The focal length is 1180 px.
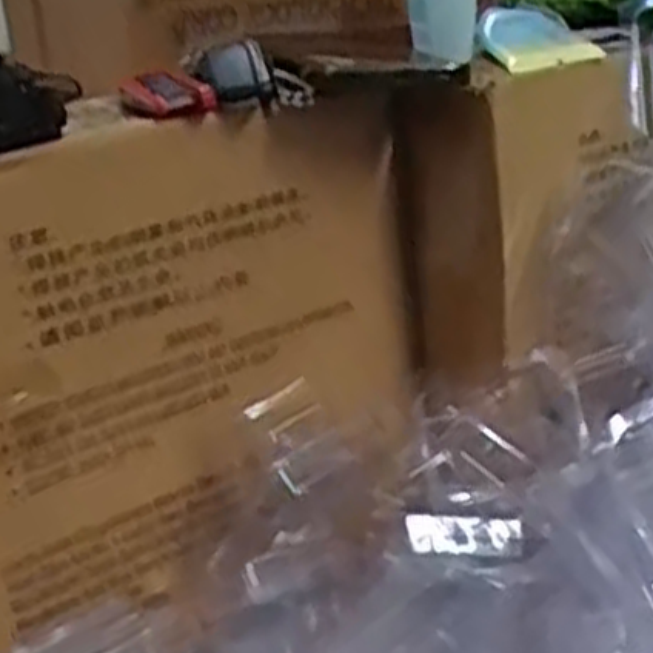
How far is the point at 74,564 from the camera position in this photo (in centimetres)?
58.7

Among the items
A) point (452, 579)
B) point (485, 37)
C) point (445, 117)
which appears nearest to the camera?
point (452, 579)

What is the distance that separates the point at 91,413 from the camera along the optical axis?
58.2 cm

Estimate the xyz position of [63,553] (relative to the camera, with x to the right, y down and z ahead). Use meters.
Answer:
(-0.126, 0.109, 0.585)

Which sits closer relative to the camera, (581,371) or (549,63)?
(581,371)

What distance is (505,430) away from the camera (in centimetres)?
63.7

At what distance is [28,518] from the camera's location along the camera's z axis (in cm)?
58.2

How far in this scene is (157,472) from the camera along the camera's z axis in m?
0.611

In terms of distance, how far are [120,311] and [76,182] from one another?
6.6 cm

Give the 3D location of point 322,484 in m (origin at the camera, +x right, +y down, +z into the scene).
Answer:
(-0.002, 0.083, 0.625)

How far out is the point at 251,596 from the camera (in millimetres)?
600

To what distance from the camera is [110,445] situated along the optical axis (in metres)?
0.592

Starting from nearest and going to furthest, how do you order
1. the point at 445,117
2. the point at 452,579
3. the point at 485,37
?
the point at 452,579
the point at 445,117
the point at 485,37

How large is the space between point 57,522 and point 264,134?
0.217 m

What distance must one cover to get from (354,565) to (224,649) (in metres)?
0.076

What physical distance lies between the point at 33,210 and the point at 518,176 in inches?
9.59

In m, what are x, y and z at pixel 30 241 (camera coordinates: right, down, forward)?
(-0.136, -0.040, 0.554)

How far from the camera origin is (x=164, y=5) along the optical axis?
0.765 meters

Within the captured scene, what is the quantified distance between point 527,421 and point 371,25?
37.7 centimetres

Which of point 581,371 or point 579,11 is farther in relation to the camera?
point 579,11

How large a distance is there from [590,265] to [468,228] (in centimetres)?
6.9

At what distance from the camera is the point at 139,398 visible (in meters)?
0.598
